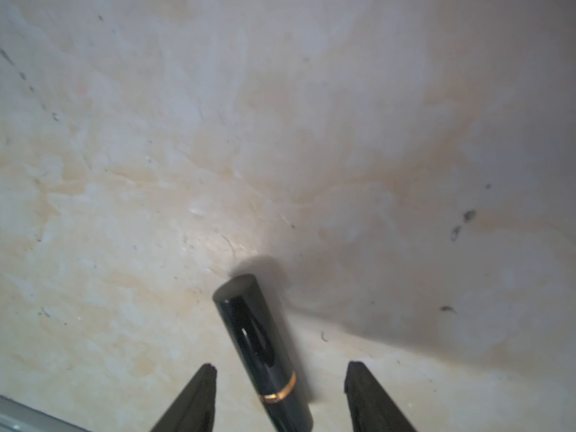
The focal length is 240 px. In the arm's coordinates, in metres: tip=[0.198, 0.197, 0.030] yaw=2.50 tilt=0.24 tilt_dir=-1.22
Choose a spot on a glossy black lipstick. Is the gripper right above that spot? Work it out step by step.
Glossy black lipstick: at (260, 343)
Going straight down, the gripper lands at: (286, 347)
Offset right in the image ≈ -0.011 m
Offset up in the image ≈ 0.006 m
Image right, in the arm's axes = (cos(yaw), sin(yaw)) = (cos(2.50), sin(2.50)) = (-0.801, 0.598)
Image up, in the arm's axes = (-sin(yaw), cos(yaw)) = (-0.598, -0.801)
Move = offset right × image right + offset up × image up = -0.011 × (-0.801, 0.598) + 0.006 × (-0.598, -0.801) = (0.005, -0.011) m
Goal = tip + move = (0.198, 0.197) + (0.005, -0.011) = (0.203, 0.186) m
Distance to move = √(0.005² + (-0.011)²) = 0.012 m
Lined up (within 0.02 m)? 0.012 < 0.02, so yes
